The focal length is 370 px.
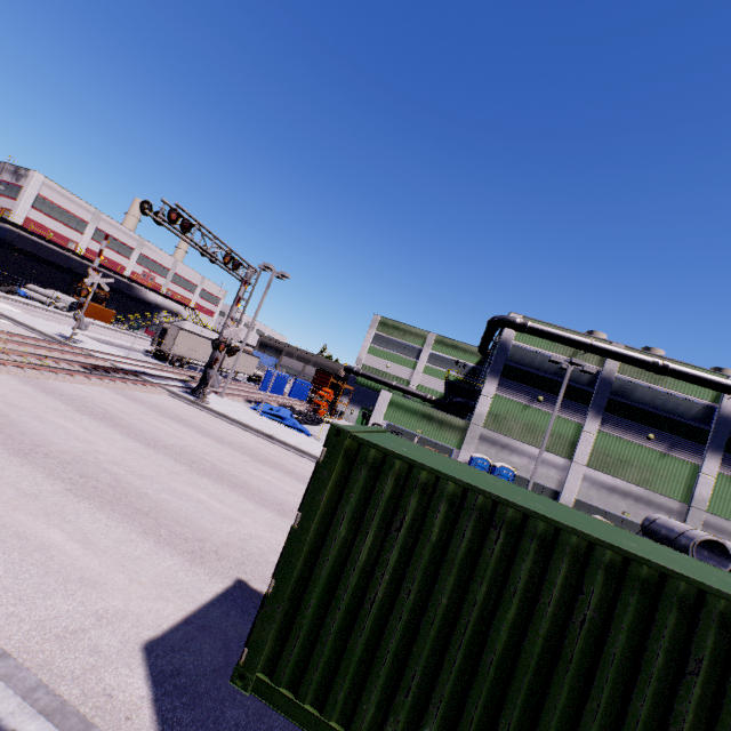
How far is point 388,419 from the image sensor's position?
105 ft

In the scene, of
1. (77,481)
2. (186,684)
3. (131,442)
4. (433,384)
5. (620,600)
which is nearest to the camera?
(620,600)

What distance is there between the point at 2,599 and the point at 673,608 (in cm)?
710

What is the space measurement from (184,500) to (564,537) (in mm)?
8793

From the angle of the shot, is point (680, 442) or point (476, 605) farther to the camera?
point (680, 442)

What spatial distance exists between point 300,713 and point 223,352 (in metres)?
20.3

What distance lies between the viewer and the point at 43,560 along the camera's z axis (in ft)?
17.8

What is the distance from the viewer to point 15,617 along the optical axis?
438 centimetres

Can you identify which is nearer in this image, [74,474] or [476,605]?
[476,605]

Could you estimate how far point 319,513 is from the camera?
3.33 metres

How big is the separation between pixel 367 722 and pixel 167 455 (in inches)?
419

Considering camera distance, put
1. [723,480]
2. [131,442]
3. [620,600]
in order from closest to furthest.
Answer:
[620,600] → [131,442] → [723,480]

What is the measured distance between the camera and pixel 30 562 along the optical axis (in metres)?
5.28

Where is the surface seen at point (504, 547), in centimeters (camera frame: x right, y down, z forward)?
(113, 148, 298)

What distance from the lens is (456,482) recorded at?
3.11m

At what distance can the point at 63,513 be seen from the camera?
21.9 feet

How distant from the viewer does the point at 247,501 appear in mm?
10375

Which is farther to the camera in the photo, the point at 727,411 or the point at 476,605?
the point at 727,411

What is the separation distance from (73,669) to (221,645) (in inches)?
67.4

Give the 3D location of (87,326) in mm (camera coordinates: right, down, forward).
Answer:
(-18798, -2663, 24703)

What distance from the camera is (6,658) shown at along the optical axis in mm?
3824

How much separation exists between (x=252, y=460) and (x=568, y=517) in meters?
13.1

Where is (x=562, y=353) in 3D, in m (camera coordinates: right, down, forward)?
(16.10, -0.98, 29.88)
